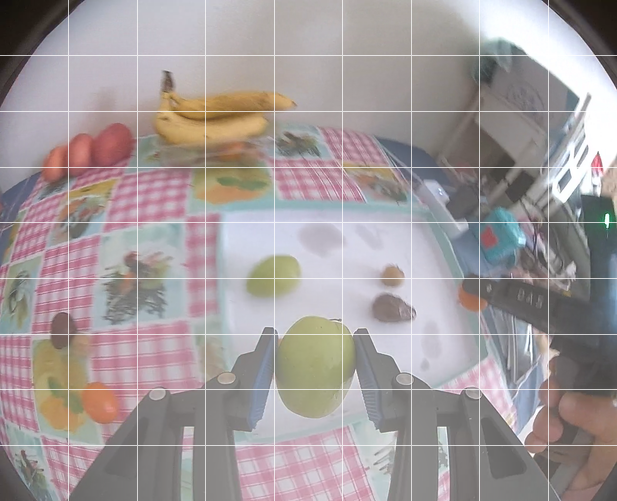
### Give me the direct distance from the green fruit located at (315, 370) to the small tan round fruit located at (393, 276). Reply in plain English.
It's about 18.6 centimetres.

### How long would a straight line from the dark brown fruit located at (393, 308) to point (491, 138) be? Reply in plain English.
Estimated: 77.7 centimetres.

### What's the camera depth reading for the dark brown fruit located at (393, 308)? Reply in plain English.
The dark brown fruit located at (393, 308) sits about 22.1 centimetres away.

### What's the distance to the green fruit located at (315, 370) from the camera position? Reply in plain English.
9.0 centimetres from the camera.

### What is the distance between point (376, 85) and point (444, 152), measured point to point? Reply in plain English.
The distance is about 29.8 centimetres.

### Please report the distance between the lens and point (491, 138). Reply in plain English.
I'd say 53.1 centimetres.

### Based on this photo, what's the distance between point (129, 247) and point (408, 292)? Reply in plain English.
That's roughly 33.7 centimetres.

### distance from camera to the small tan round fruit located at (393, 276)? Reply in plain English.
Estimated at 25.0 centimetres.

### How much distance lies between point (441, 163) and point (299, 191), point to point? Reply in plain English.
Straight line: 49.9 centimetres.

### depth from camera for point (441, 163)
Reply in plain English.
That's 55.2 centimetres.

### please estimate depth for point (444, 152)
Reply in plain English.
About 54.0 centimetres from the camera.

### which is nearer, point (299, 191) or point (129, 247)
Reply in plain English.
Point (129, 247), by the look of it.

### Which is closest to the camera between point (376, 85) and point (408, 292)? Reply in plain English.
The nearer one is point (408, 292).

